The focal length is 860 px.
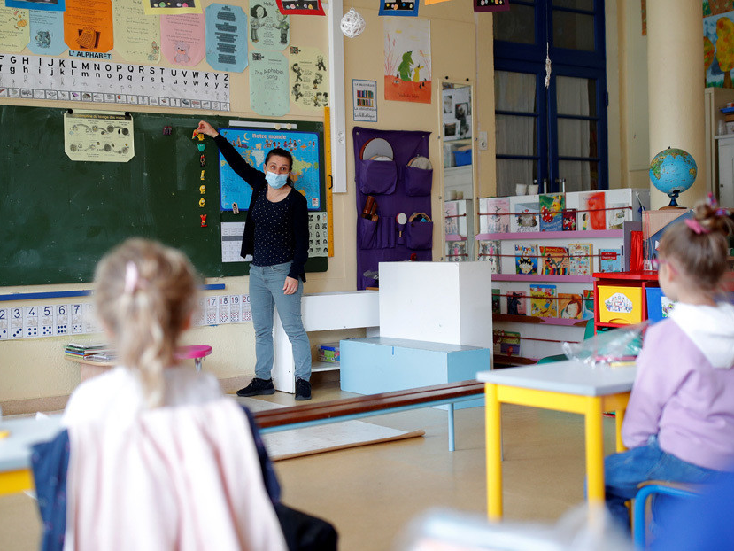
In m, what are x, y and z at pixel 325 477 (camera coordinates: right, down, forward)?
(-0.18, 0.87, 3.71)

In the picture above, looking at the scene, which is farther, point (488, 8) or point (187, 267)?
point (488, 8)

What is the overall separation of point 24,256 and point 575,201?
3694mm

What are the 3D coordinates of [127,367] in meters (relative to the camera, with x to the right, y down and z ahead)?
(-0.44, 0.17, 1.58)

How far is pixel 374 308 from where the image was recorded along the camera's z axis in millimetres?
6082

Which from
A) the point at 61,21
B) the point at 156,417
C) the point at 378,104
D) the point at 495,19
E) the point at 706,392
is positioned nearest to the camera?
the point at 156,417

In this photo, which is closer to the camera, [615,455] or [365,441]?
[615,455]

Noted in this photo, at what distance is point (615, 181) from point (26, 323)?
584 centimetres

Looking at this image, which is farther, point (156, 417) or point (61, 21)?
point (61, 21)

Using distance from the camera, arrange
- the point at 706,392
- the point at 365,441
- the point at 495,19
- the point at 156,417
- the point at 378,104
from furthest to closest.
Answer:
the point at 495,19
the point at 378,104
the point at 365,441
the point at 706,392
the point at 156,417

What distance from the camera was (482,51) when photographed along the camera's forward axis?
7045 mm

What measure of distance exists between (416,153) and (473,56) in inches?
39.1

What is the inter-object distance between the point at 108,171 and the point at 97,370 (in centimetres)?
125

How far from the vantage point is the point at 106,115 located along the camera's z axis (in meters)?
5.41

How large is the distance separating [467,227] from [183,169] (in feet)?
7.76

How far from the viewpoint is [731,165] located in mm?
7503

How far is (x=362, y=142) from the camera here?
20.9 feet

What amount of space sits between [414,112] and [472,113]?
21.0 inches

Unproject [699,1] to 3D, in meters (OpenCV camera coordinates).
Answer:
(2.38, -1.96, 6.10)

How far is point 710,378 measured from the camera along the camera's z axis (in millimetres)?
2192

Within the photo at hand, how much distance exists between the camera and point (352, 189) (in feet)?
20.9

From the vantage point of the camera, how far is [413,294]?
5.69 metres

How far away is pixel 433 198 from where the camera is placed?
679 cm
